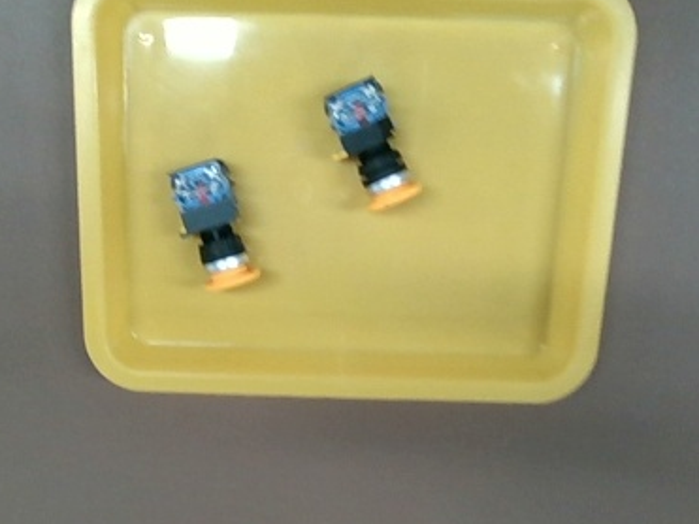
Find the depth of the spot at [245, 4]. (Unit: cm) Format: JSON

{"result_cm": 44.9}

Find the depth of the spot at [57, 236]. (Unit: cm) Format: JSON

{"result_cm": 47.3}

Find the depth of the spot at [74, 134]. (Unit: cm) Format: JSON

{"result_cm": 46.3}

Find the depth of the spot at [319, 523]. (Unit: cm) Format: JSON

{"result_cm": 51.7}

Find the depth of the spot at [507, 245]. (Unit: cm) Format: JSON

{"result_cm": 49.2}

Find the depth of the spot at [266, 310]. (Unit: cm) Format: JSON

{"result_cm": 49.0}

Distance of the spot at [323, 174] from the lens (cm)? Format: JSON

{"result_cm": 47.6}

